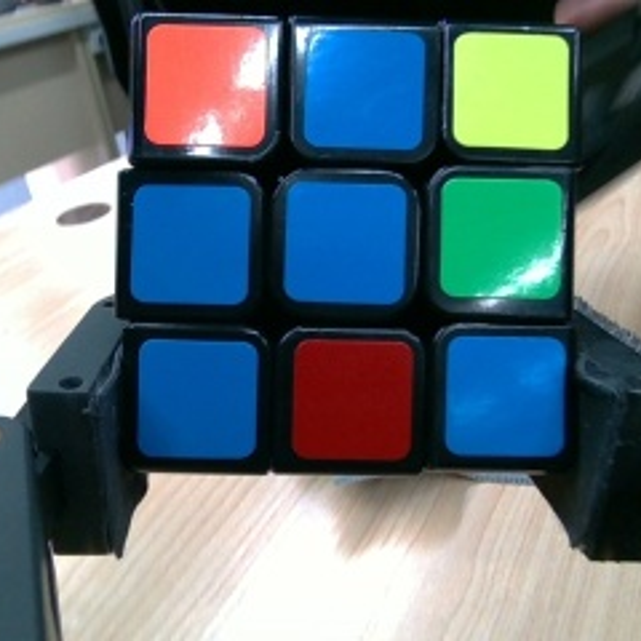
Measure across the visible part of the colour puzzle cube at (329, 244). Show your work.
Physical span ≈ 6.1 cm
Endpoints: (119, 241), (570, 249)
Apparent span = √((570 − 119)² + (249 − 241)²) = 451 px
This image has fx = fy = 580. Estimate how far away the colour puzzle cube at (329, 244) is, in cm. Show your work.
Depth = focal length × physical span / apparent span = 580 × 6.1 / 451 = 7.8 cm
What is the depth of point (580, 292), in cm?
31.2
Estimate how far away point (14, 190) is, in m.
1.716
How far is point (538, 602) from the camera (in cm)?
18.0
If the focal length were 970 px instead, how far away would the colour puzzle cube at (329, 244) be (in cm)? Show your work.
Depth = focal length × physical span / apparent span = 970 × 6.1 / 451 = 13.1 cm
